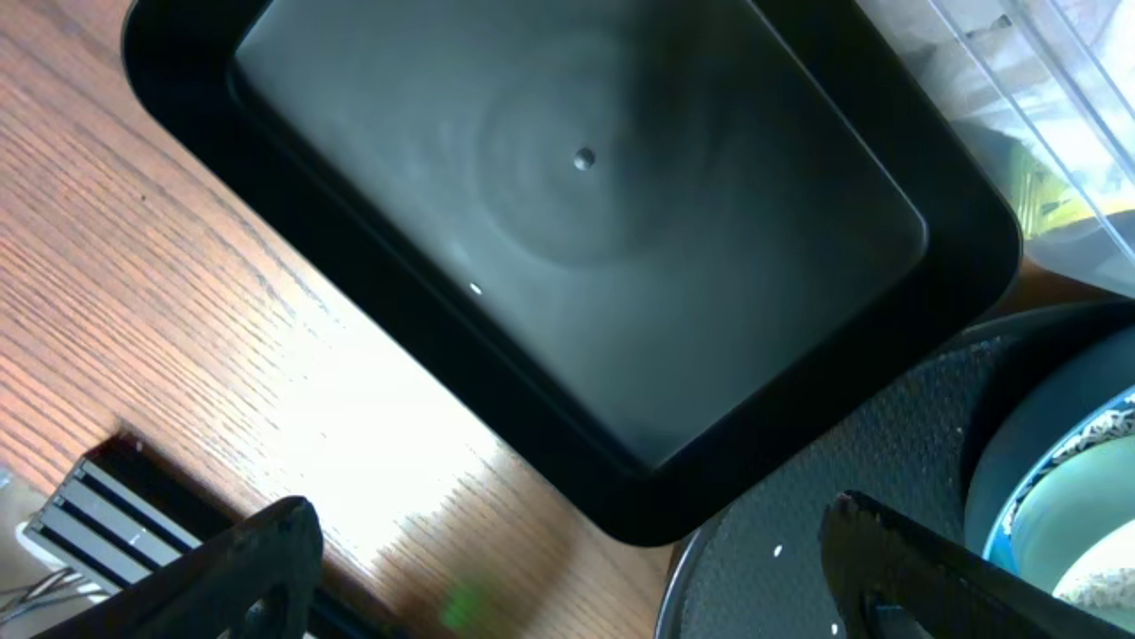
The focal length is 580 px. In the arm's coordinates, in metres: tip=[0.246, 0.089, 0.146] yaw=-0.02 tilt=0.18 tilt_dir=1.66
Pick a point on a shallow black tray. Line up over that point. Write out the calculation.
Shallow black tray: at (703, 231)
Where the gripper would land: (577, 297)
Offset right in the picture ≈ 0.051 m
Offset up in the picture ≈ 0.029 m
Picture right, in the arm's axes = (cos(yaw), sin(yaw)) = (cos(-0.02), sin(-0.02)) = (1.000, -0.020)
Picture up, in the arm's axes = (-sin(yaw), cos(yaw)) = (0.020, 1.000)
Move = offset right × picture right + offset up × picture up = 0.051 × (1.000, -0.020) + 0.029 × (0.020, 1.000) = (0.052, 0.028) m
Target = tip + move = (0.246, 0.089) + (0.052, 0.028) = (0.298, 0.117) m
Distance to move = √(0.052² + 0.028²) = 0.059 m
Already lined up (within 0.02 m)? 0.059 ≥ 0.02, so no
